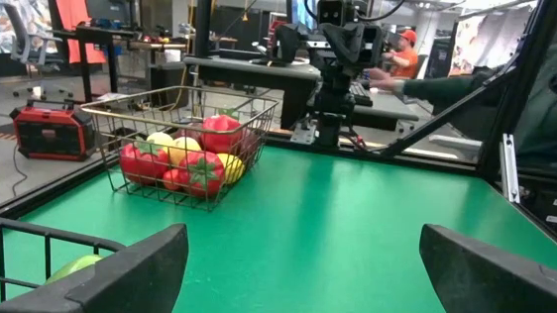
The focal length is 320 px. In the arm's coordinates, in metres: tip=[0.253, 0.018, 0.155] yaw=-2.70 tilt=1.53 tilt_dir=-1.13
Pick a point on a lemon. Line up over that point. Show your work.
Lemon: at (233, 164)
Spot straight below the gripper: below the image
Offset right in the image ~ -0.070 m
Offset up in the image ~ 0.397 m
Image right, in the arm's axes = (cos(yaw), sin(yaw)) = (cos(-2.70), sin(-2.70)) = (-0.904, -0.427)
Image up, in the arm's axes = (-sin(yaw), cos(yaw)) = (0.427, -0.904)
Move = offset right * image right + offset up * image up = -0.070 * (-0.904, -0.427) + 0.397 * (0.427, -0.904) = (0.233, -0.329) m
Goal = tip + move = (0.253, 0.018) + (0.233, -0.329) = (0.486, -0.311) m
Distance to move = sqrt(0.233**2 + (-0.329)**2) = 0.403 m
Lined up before moving (within 0.02 m)? 0.403 >= 0.02, so no
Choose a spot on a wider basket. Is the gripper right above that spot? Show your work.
Wider basket: at (182, 176)
Spot straight below the gripper: below the image
Offset right in the image ~ -0.135 m
Offset up in the image ~ 0.337 m
Image right, in the arm's axes = (cos(yaw), sin(yaw)) = (cos(-2.70), sin(-2.70)) = (-0.904, -0.427)
Image up, in the arm's axes = (-sin(yaw), cos(yaw)) = (0.427, -0.904)
Move = offset right * image right + offset up * image up = -0.135 * (-0.904, -0.427) + 0.337 * (0.427, -0.904) = (0.266, -0.247) m
Goal = tip + move = (0.253, 0.018) + (0.266, -0.247) = (0.519, -0.229) m
Distance to move = sqrt(0.266**2 + (-0.247)**2) = 0.363 m
Lined up (within 0.02 m)? 0.363 >= 0.02, so no
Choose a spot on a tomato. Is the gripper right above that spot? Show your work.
Tomato: at (202, 174)
Spot straight below the gripper: below the image
Offset right in the image ~ -0.105 m
Offset up in the image ~ 0.332 m
Image right, in the arm's axes = (cos(yaw), sin(yaw)) = (cos(-2.70), sin(-2.70)) = (-0.904, -0.427)
Image up, in the arm's axes = (-sin(yaw), cos(yaw)) = (0.427, -0.904)
Move = offset right * image right + offset up * image up = -0.105 * (-0.904, -0.427) + 0.332 * (0.427, -0.904) = (0.237, -0.255) m
Goal = tip + move = (0.253, 0.018) + (0.237, -0.255) = (0.490, -0.237) m
Distance to move = sqrt(0.237**2 + (-0.255)**2) = 0.348 m
Lined up (within 0.02 m)? 0.348 >= 0.02, so no
